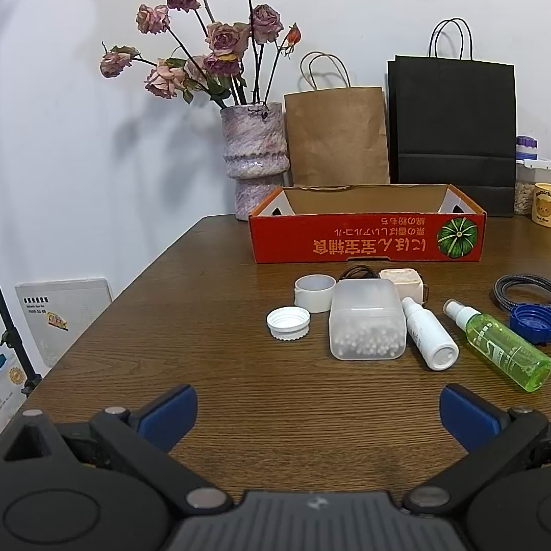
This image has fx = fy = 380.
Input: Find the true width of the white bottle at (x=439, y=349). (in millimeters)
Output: My estimate is 28 millimeters.
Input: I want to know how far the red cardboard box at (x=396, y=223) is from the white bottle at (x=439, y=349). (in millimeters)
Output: Roughly 250 millimeters in a straight line.
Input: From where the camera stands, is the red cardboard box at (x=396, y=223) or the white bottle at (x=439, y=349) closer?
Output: The white bottle is closest.
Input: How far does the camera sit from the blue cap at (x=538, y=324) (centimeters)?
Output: Close to 34 centimeters.
